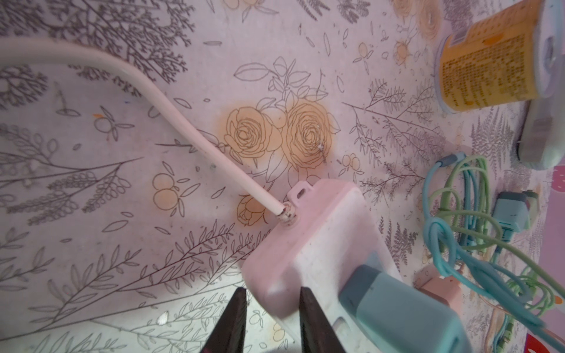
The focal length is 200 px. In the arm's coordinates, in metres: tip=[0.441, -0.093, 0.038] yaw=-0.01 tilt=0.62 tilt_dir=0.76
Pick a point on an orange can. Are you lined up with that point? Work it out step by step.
Orange can: at (485, 67)
Where the gripper would land, going straight down: (272, 299)
Gap right in the picture ≈ 0.191 m
Gap up in the picture ≈ 0.139 m
Picture right, in the arm's axes = (cos(yaw), sin(yaw)) = (cos(-0.01), sin(-0.01)) = (1.000, -0.010)
Picture up, in the arm's axes = (-sin(yaw), cos(yaw)) = (0.010, 1.000)
Move = gap right · picture right + gap up · picture up = 0.191 · (1.000, -0.010) + 0.139 · (0.010, 1.000) = (0.192, 0.137) m
Goal = tip + move = (0.441, -0.093) + (0.192, 0.137) = (0.633, 0.044) m
Length of the move = √(0.192² + 0.137²) = 0.236 m
Lined up (within 0.02 m)? 0.236 ≥ 0.02, so no
